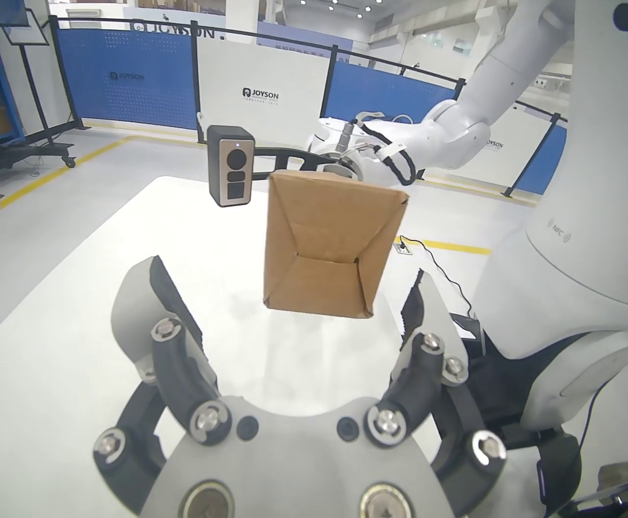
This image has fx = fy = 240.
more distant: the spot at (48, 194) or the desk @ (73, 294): spot at (48, 194)
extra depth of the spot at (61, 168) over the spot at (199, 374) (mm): 1805
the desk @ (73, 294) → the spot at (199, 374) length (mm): 415
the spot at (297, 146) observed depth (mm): 2944
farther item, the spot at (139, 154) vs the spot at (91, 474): spot at (139, 154)
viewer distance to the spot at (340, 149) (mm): 254
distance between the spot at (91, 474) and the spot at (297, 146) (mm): 3222
